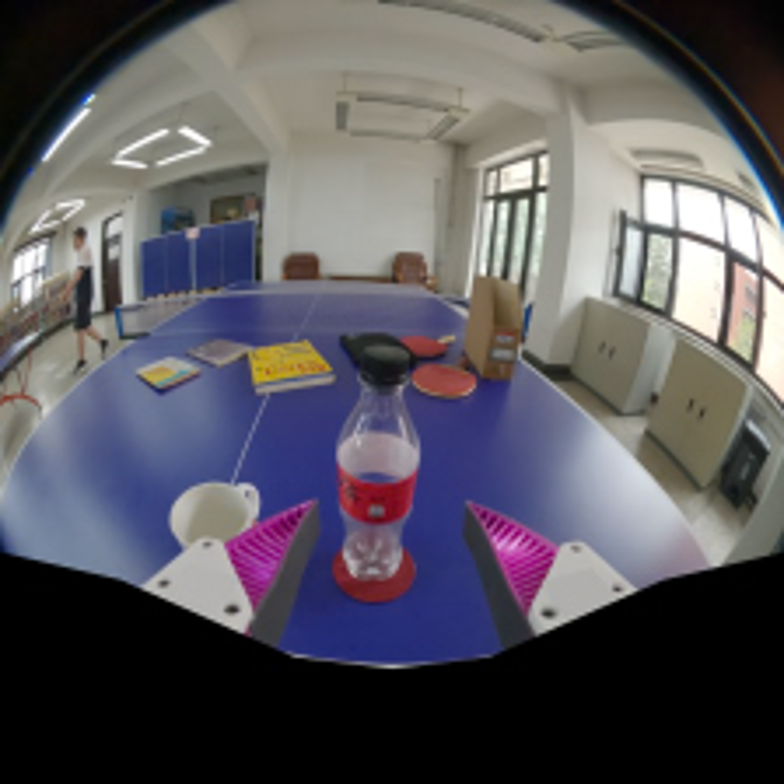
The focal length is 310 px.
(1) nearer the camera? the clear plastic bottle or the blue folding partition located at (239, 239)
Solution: clear plastic bottle
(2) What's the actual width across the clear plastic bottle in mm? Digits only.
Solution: 55
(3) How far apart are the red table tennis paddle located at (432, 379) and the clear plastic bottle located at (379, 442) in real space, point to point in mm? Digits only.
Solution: 558
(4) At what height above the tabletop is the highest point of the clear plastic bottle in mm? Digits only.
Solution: 247
